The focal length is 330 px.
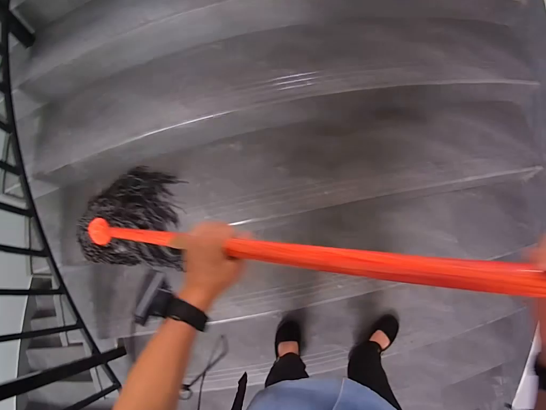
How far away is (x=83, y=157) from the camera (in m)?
0.907

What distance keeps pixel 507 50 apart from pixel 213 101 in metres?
0.943

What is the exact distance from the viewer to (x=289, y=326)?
1.115 metres

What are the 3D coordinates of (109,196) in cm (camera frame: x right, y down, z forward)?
(-50.8, -3.5, 93.1)

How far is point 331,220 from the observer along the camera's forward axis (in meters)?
0.945

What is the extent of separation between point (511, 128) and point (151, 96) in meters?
1.144

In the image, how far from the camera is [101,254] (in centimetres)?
89.6

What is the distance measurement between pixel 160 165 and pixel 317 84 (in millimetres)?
523

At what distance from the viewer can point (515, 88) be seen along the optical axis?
2.661 ft

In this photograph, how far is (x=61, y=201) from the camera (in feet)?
3.114

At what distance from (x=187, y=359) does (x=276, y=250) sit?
17.5 cm

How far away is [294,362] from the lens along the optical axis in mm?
986

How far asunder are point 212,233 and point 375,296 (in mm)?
798

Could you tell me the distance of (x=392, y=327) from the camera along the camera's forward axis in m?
1.046

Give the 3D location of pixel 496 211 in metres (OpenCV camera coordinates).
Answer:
(0.803, 0.008, 0.991)

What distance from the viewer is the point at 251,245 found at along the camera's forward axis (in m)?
0.379

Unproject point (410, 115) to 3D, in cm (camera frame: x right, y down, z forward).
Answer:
(39.1, -26.8, 87.3)
